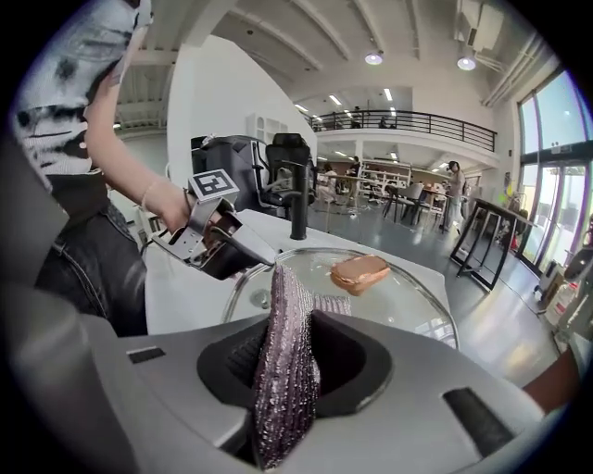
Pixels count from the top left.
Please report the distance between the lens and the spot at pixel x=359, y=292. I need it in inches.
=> The spot at pixel x=359, y=292 sits about 5.3 inches away.
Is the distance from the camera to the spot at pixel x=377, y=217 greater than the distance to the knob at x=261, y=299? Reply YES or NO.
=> YES.
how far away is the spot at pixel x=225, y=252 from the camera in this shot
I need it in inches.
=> Around 8.6 inches.
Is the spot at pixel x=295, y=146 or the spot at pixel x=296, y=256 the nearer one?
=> Closer: the spot at pixel x=296, y=256
